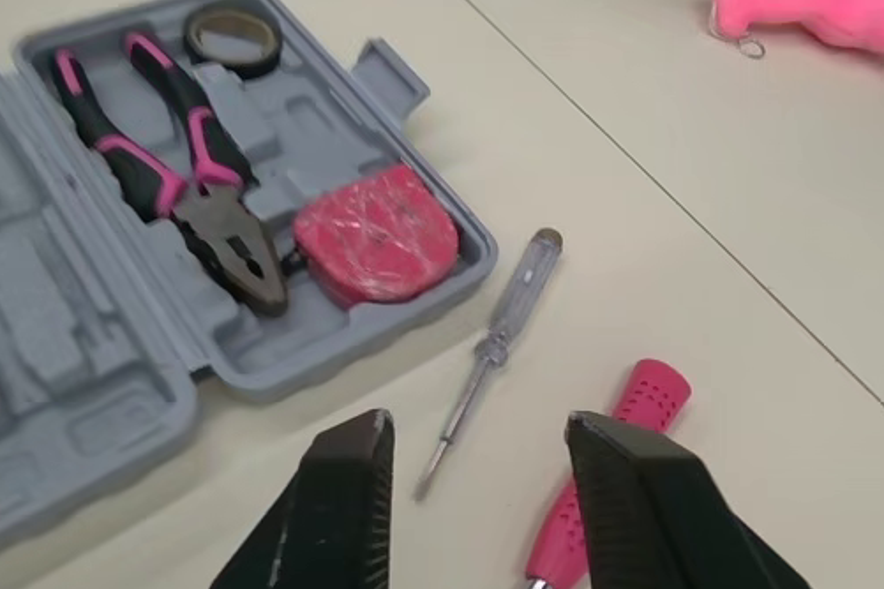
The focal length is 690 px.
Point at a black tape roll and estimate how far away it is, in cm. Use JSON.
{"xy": [223, 29], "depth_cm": 29.6}
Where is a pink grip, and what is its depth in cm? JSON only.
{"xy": [659, 390], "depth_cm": 25.6}
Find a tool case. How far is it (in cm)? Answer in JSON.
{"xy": [73, 316], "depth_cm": 22.2}
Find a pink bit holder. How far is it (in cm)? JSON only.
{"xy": [865, 4], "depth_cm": 38.8}
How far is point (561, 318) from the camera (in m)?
0.280
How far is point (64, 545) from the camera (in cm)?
20.5
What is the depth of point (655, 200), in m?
0.325
